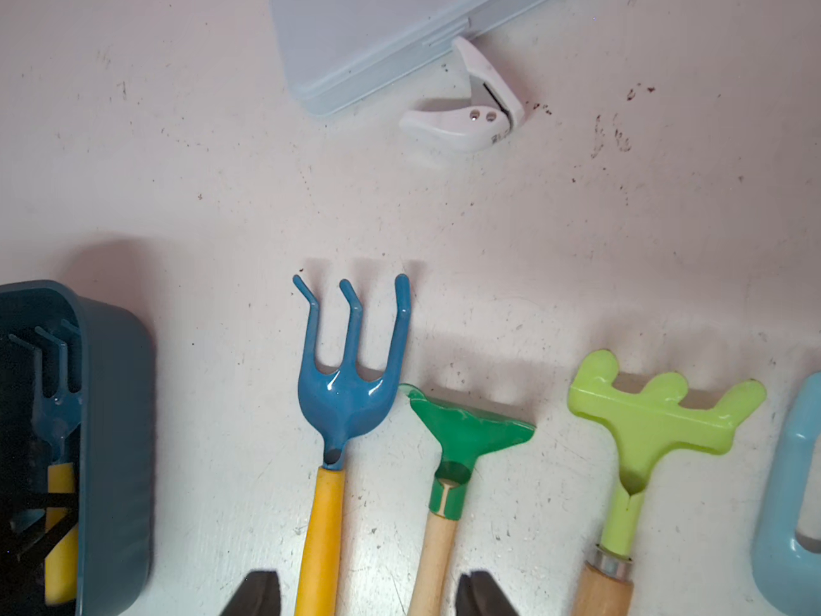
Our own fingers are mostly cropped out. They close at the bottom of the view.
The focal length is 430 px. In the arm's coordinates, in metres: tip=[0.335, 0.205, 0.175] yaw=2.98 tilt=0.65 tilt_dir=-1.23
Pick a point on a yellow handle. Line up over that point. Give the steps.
Yellow handle: at (323, 538)
Going straight down, the gripper lands at: (475, 477)
Error right in the picture ≈ -0.091 m
Error up in the picture ≈ -0.038 m
Picture right, in the arm's axes = (cos(yaw), sin(yaw)) = (cos(2.98), sin(2.98)) = (-0.987, 0.161)
Picture up, in the arm's axes = (-sin(yaw), cos(yaw)) = (-0.161, -0.987)
Move = error right × picture right + error up × picture up = -0.091 × (-0.987, 0.161) + (-0.038) × (-0.161, -0.987) = (0.096, 0.023) m
New position = tip + move = (0.335, 0.205) + (0.096, 0.023) = (0.431, 0.228) m
Distance to move = √(0.096² + 0.023²) = 0.099 m
Lined up already (within 0.02 m)? 0.099 ≥ 0.02, so no
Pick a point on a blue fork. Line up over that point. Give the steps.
Blue fork: at (344, 404)
Going straight down, the gripper lands at: (475, 477)
Error right in the picture ≈ -0.079 m
Error up in the picture ≈ 0.039 m
Picture right, in the arm's axes = (cos(yaw), sin(yaw)) = (cos(2.98), sin(2.98)) = (-0.987, 0.161)
Picture up, in the arm's axes = (-sin(yaw), cos(yaw)) = (-0.161, -0.987)
Move = error right × picture right + error up × picture up = -0.079 × (-0.987, 0.161) + 0.039 × (-0.161, -0.987) = (0.072, -0.051) m
New position = tip + move = (0.335, 0.205) + (0.072, -0.051) = (0.407, 0.154) m
Distance to move = √(0.072² + (-0.051)²) = 0.088 m
Lined up already (within 0.02 m)? 0.088 ≥ 0.02, so no
